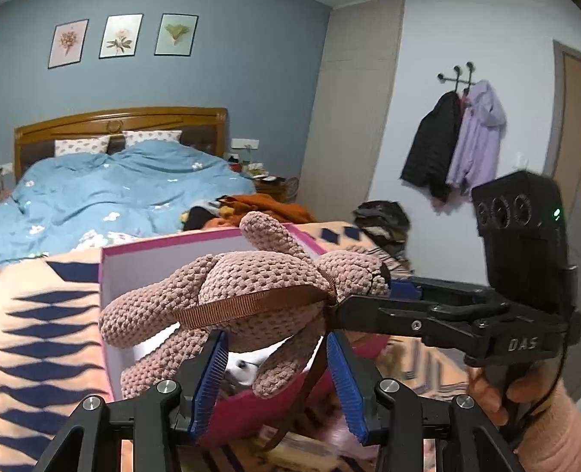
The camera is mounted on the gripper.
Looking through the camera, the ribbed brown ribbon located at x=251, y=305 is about 10.8 cm away.
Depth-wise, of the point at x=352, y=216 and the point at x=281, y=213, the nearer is the point at x=281, y=213.
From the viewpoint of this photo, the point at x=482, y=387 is 13.7 cm away.
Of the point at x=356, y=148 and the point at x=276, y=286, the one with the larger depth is the point at x=356, y=148.
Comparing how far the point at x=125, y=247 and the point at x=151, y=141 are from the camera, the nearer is the point at x=125, y=247.
